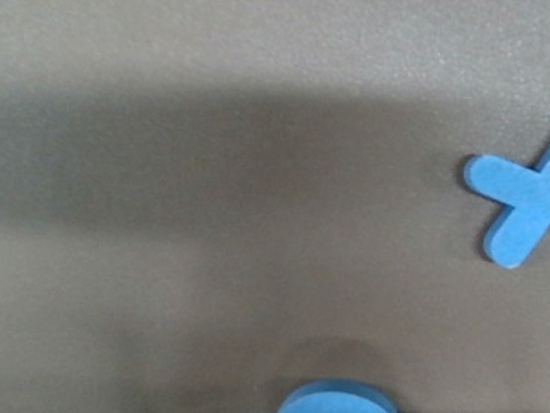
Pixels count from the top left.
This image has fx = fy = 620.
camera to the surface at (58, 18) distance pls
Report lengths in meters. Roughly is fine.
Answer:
approx. 0.14m
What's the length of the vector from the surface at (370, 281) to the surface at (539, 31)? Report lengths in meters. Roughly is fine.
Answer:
approx. 0.07m
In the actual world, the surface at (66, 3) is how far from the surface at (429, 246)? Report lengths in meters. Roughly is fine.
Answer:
approx. 0.09m
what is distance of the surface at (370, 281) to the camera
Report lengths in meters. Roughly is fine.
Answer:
approx. 0.14m
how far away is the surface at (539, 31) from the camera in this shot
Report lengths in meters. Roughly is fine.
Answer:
approx. 0.13m
